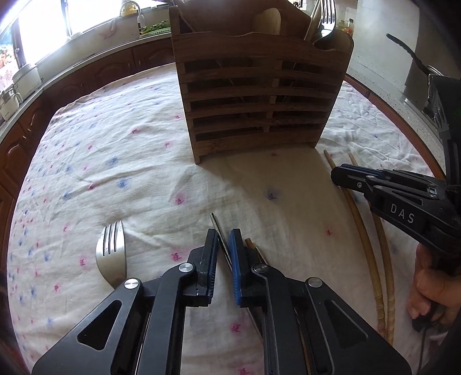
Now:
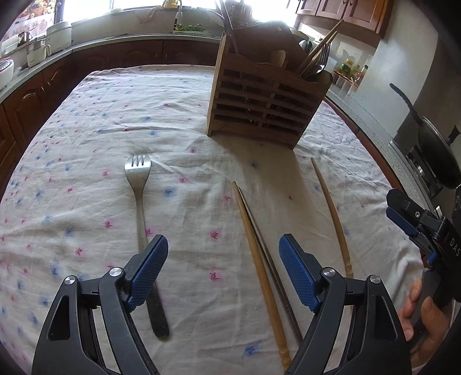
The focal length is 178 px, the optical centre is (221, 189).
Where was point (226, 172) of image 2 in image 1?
[234, 223]
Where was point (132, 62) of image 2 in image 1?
[106, 80]
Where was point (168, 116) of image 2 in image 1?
[139, 149]
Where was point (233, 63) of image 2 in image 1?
[199, 47]
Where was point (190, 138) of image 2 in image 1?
[171, 179]
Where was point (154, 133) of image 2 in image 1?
[124, 183]
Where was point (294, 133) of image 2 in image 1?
[315, 128]
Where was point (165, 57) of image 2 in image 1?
[139, 64]
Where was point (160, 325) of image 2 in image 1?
out of view
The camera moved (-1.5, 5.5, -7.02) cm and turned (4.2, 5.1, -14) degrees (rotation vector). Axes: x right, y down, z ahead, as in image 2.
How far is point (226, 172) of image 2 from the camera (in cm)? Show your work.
In image 1: (234, 223)
Lens distortion: small
Corrected for the turn = (234, 223) rotated by (-4.2, -5.1, 14) degrees = (208, 237)
Parallax in y = 237 − 172 = 65 px
Pixels from centre = 237 − 189 = 48 px
Depth = (focal length × move down − pixels from centre × move ahead) / parallax = (178 × 5.5 − 48 × (-7.02)) / 65 = (979 − (-336.96)) / 65 = 1315.96 / 65 = 20.2 cm
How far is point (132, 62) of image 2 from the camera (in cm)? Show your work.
In image 1: (106, 80)
Lens distortion: too large to triangulate
Estimated depth ≈ 85.7 cm
